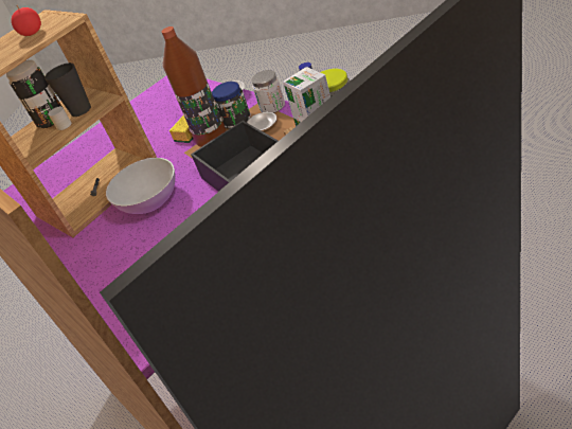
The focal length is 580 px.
which of the cylinder at pixel x=59, y=118 and the jar at pixel x=268, y=91 does the camera see from farther away
Reply in plain English. -> Measured from the camera, the farther of the cylinder at pixel x=59, y=118 and the jar at pixel x=268, y=91 is the jar.
How far is the bowl at pixel x=142, y=185 from where the picture was taken? [meters] Reply in plain English. -> The range from the camera to the bowl at pixel x=142, y=185 is 1.42 m.
What's the depth to the spot at x=4, y=147? [meters] Reply in plain English. -> Relative to the camera, the spot at x=4, y=147 sits at a depth of 1.22 m.
Identify whichever of the spot at x=270, y=345 and the spot at x=92, y=201 lies farther from the camera. Reply in plain English. -> Ranking the spot at x=270, y=345 and the spot at x=92, y=201 by depth, the farther comes out as the spot at x=92, y=201.
Could you check which is nearer to the camera, the spot at x=23, y=347 or the spot at x=93, y=174? Reply in plain English. -> Looking at the spot at x=23, y=347 and the spot at x=93, y=174, what sits nearer the lens is the spot at x=93, y=174.
Tell me the distance from the viewpoint to the spot at x=38, y=109. [meters] Reply in plain English. -> The spot at x=38, y=109 lies at roughly 1.30 m from the camera.
Give me the range from the camera to the spot at x=485, y=263. [meters] Reply in plain English. -> The depth at the spot at x=485, y=263 is 1.23 m.
Could you tell me how far apart the bowl at pixel x=142, y=185 and the spot at x=92, y=201 really are? [meters] Reply in plain English. -> In the real scene, the bowl at pixel x=142, y=185 and the spot at x=92, y=201 are separated by 0.14 m, point to point.
